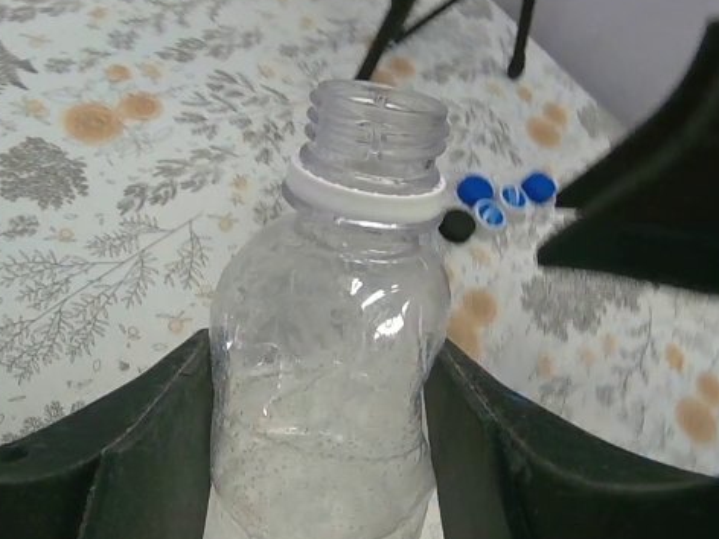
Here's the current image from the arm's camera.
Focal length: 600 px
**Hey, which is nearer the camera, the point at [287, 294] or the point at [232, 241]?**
The point at [287, 294]

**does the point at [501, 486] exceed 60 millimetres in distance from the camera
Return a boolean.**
True

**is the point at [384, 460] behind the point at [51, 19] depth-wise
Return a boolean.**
False

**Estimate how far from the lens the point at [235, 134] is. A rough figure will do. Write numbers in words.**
Four hundred seventy-nine millimetres

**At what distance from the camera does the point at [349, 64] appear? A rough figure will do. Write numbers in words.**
Five hundred seventy millimetres

